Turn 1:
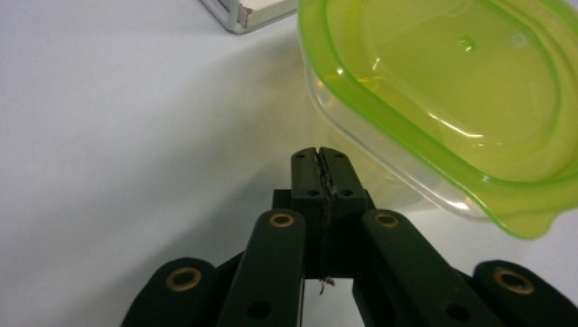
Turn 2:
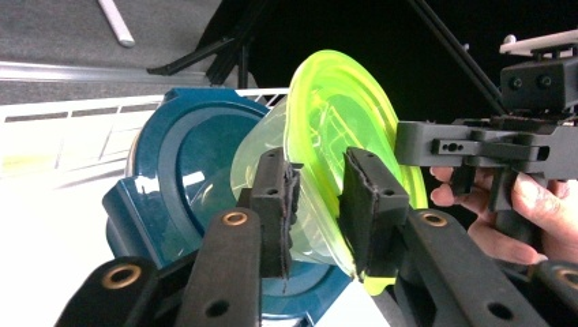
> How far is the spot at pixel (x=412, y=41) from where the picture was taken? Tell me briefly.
It's about 104.7 cm away.
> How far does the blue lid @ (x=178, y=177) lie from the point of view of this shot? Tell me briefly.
Roughly 15.0 cm.
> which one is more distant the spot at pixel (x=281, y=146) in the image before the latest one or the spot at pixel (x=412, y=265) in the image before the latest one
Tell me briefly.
I'd go with the spot at pixel (x=281, y=146) in the image before the latest one.
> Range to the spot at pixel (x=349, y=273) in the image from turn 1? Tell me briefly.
It's about 8.0 cm away.
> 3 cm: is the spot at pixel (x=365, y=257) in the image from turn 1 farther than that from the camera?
yes
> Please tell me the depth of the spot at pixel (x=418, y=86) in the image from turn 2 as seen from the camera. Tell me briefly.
It's about 106.1 cm away.
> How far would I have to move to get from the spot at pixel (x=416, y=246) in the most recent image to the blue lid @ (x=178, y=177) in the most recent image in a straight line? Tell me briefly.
Approximately 12.0 cm.
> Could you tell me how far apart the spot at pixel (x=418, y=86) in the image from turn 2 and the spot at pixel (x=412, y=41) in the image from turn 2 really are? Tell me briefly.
~16.0 cm
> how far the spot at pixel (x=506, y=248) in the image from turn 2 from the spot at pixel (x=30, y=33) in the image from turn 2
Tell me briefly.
Somewhere around 157.6 cm.
